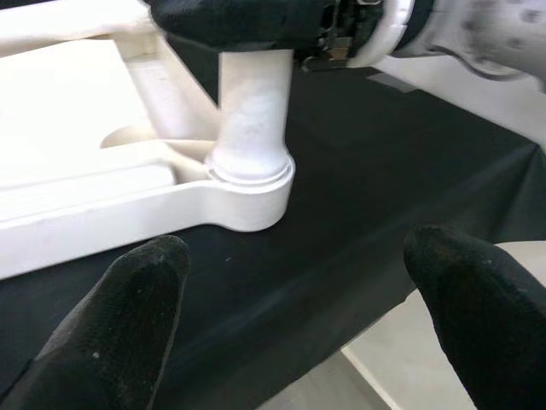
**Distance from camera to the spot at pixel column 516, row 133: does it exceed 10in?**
yes

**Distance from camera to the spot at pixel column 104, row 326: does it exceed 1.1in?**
yes

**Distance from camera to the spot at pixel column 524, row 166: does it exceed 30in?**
no

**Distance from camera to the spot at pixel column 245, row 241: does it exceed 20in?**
no

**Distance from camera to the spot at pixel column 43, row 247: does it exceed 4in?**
yes

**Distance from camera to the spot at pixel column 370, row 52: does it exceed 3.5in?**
yes

